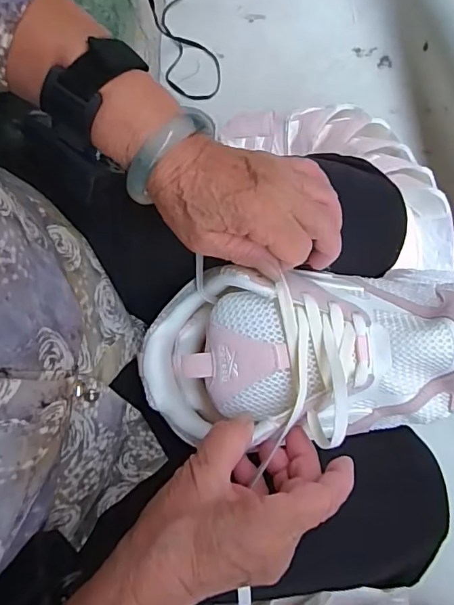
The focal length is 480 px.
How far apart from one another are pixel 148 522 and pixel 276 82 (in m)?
0.786

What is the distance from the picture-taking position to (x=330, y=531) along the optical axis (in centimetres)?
33.1

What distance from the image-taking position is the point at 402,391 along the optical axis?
31.8cm

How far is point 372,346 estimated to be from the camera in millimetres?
310

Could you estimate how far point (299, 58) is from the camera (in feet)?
2.716

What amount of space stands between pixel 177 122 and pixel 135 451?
0.771 feet

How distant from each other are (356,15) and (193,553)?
2.900 feet

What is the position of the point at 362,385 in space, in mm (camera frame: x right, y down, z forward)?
(87, 49, 313)

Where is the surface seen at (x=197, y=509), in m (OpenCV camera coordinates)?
(-0.014, 0.102, 0.260)

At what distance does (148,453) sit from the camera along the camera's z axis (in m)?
0.366

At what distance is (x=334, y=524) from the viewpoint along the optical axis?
33.4 cm

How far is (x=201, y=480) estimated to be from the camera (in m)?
0.268

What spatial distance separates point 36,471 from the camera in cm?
24.9

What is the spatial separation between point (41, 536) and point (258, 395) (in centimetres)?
15.1

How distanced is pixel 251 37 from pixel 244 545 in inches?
33.34

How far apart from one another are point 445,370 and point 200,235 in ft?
0.580

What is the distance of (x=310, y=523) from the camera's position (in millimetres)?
265

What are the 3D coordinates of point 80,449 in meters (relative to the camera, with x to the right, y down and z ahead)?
(-0.090, 0.088, 0.319)
